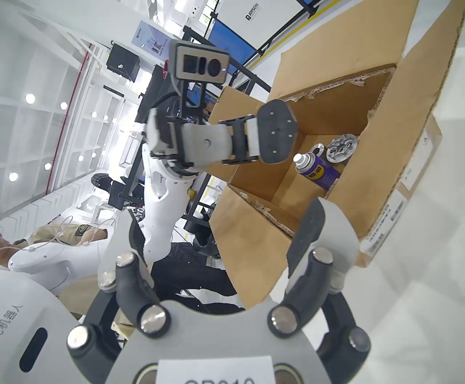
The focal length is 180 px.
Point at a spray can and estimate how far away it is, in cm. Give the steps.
Pixel: (309, 166)
Edge pixels: (308, 178), (321, 160)
Size in pixels = √((321 − 308)² + (178 − 160)²) = 22 px
Actual size ≈ 4.0 cm
Distance from the camera = focal length × actual size / size in pixels = 180 × 4.0 / 22 = 32.7 cm
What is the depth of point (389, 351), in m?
0.208
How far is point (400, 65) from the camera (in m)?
0.167
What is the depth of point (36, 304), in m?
0.272
